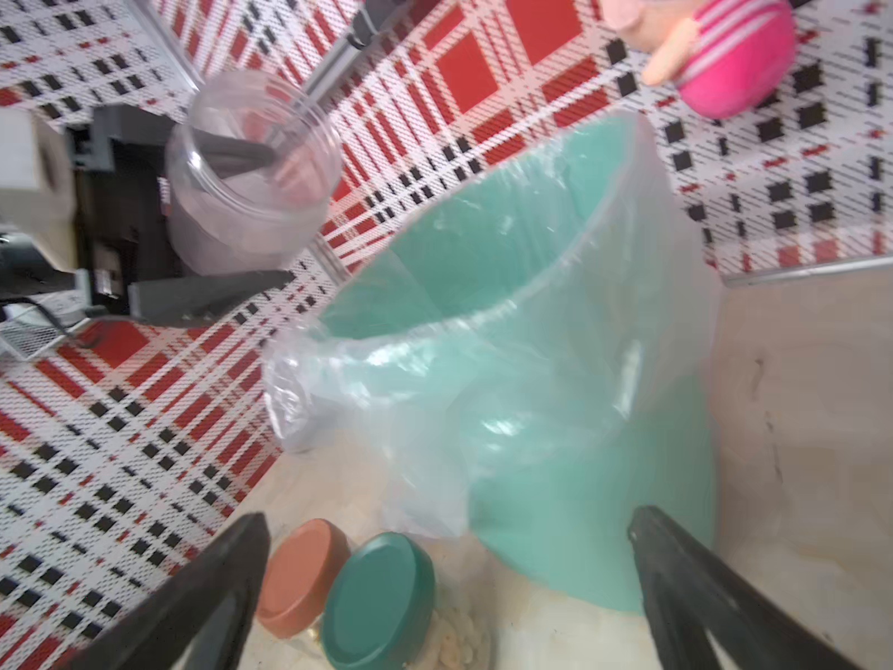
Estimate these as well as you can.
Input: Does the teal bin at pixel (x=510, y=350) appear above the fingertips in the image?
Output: yes
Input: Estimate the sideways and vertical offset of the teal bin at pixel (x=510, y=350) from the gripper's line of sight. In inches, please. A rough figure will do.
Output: right 1 and up 1
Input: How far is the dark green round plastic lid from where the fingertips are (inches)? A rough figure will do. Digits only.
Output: 8
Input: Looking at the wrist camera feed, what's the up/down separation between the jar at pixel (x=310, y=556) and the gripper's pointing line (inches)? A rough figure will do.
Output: down 8
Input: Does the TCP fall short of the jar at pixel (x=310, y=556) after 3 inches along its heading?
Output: yes
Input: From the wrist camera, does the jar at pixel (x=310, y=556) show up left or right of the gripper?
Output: left
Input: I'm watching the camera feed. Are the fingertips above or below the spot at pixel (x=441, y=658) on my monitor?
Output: above
